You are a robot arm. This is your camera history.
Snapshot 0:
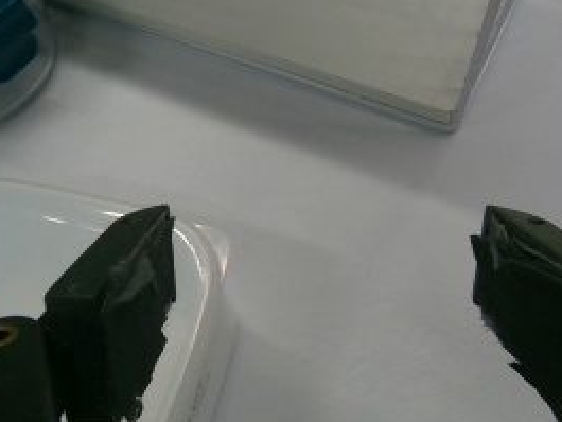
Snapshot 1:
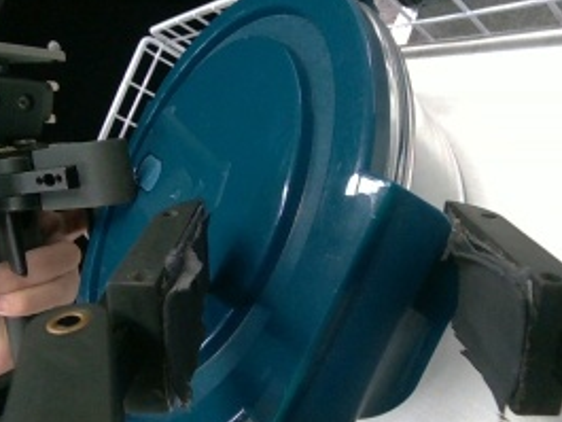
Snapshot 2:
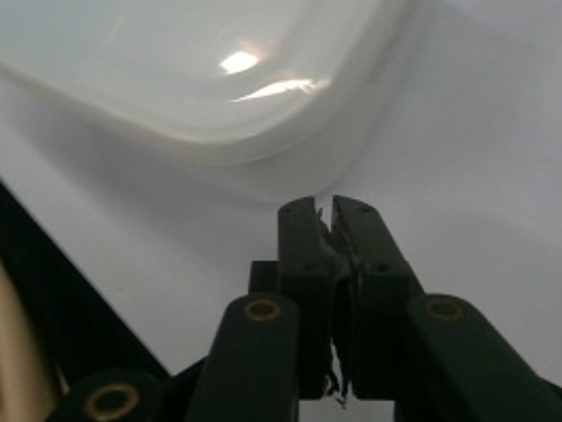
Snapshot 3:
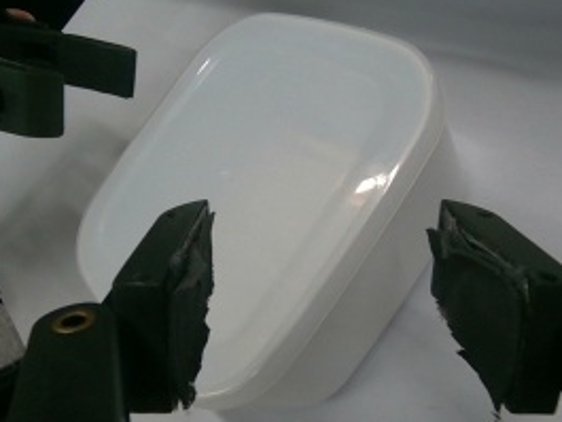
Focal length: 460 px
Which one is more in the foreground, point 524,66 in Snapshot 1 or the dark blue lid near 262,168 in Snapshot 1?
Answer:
The dark blue lid near 262,168 in Snapshot 1.
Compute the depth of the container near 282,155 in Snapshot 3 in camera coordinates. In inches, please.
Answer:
5.7 inches.
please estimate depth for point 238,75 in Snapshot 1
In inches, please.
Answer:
5.2 inches.
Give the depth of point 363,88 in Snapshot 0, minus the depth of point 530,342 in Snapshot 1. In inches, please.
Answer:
7.5 inches.
